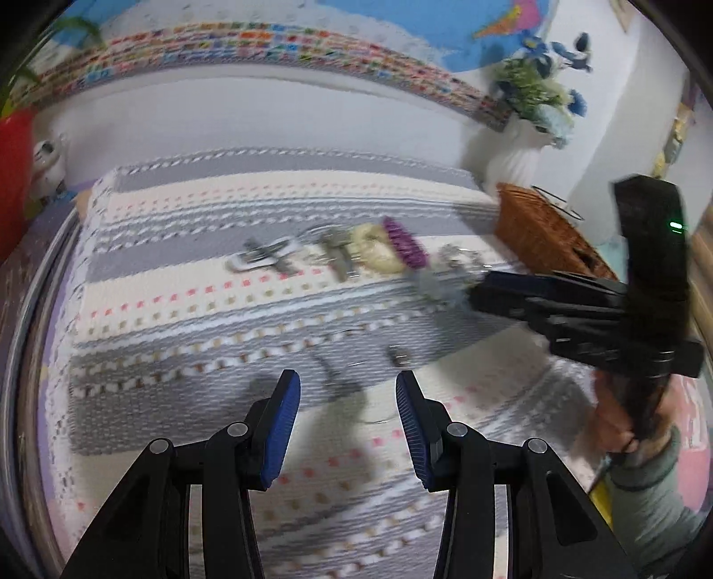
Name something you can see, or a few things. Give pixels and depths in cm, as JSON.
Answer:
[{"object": "pendant", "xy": [400, 357], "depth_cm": 17.0}, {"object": "white vase", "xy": [522, 156], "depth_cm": 36.5}]

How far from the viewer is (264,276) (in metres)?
0.184

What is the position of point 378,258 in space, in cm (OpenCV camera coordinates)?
(2.1, -3.6, 20.9)

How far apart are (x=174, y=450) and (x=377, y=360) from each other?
0.409ft

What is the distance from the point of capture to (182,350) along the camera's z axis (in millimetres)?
134

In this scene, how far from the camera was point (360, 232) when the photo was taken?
21.7 cm

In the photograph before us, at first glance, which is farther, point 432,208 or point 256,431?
point 432,208

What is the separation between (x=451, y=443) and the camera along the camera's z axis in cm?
6.8

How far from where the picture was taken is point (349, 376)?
15.3 cm

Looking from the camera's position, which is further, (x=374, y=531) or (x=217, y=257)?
(x=217, y=257)

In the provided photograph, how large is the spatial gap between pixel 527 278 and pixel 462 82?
1.241 feet

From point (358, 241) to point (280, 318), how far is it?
0.088 metres

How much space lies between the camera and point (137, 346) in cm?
12.4

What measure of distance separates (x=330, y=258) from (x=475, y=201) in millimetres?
317

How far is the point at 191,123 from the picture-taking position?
24.1 centimetres

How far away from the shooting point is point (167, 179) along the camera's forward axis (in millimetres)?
220

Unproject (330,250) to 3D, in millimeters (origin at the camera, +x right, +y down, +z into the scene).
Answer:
(-16, -42, 214)

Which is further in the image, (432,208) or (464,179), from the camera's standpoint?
(464,179)
